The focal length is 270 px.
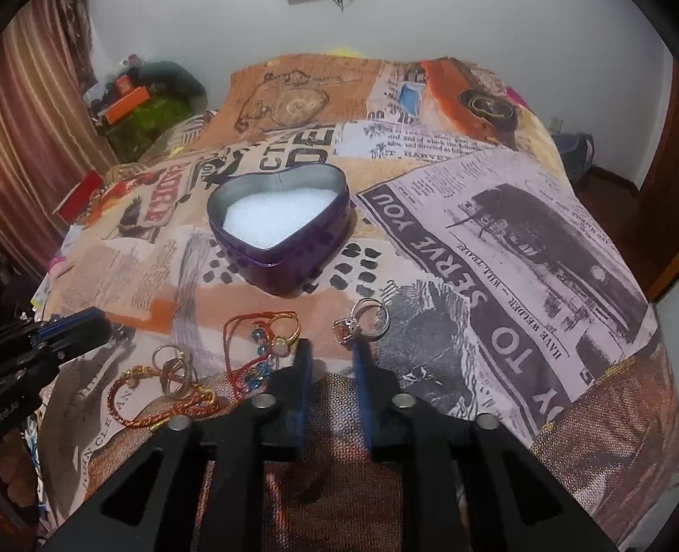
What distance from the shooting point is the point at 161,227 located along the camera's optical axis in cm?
24.2

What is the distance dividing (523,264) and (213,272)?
0.668ft

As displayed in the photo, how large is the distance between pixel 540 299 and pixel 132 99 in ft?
5.744

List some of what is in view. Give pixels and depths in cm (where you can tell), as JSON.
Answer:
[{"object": "printed bedspread", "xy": [537, 254], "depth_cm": 15.1}, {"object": "silver ring", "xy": [364, 325]}, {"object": "purple heart tin", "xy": [284, 227], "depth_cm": 16.2}]

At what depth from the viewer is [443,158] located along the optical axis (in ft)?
0.773

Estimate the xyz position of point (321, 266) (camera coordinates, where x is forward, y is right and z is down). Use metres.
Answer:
(0.169, -0.011, -0.006)

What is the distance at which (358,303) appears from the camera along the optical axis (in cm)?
14.8

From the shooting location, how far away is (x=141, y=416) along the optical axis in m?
0.099

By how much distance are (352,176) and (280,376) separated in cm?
18.8

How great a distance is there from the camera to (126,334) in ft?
0.465

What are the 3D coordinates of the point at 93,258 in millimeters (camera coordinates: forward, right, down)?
(218, -278, -22)

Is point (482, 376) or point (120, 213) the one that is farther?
point (120, 213)

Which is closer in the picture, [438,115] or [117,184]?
[117,184]

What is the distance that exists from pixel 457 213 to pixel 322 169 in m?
0.107

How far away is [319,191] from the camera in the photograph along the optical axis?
183mm

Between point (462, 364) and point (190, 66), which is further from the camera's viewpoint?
point (190, 66)

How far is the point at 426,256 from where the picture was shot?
163 millimetres

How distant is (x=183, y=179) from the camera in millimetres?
290
